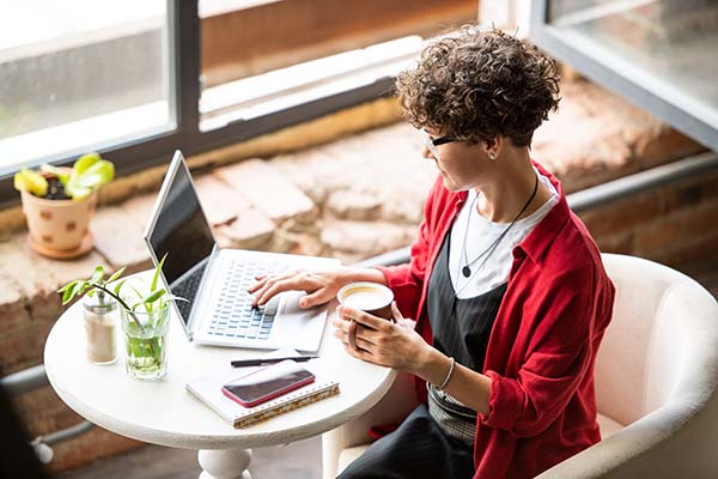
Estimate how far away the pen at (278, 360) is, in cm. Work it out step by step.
Edge pixels: (230, 364), (316, 357)
Actual span across the view ≈ 15.1 cm
Span in the image = √((316 - 230)² + (364 - 357)²) = 86 px
Focal length ≈ 1810 px
Distance = focal length × actual span / span in the image = 1810 × 15.1 / 86 = 317.8 cm
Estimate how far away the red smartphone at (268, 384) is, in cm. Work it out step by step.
Edge pixels: (231, 399), (305, 368)
Actual span across the view ≈ 13.8 cm
Span in the image = √((305 - 231)² + (399 - 368)²) = 80 px
Distance = focal length × actual span / span in the image = 1810 × 13.8 / 80 = 312.2 cm
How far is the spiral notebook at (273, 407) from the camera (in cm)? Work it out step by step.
Edge pixels: (186, 387), (338, 392)
Actual span across the view ≈ 25.7 cm
Span in the image = √((338 - 186)² + (392 - 387)²) = 152 px
Distance = focal length × actual span / span in the image = 1810 × 25.7 / 152 = 306.0 cm
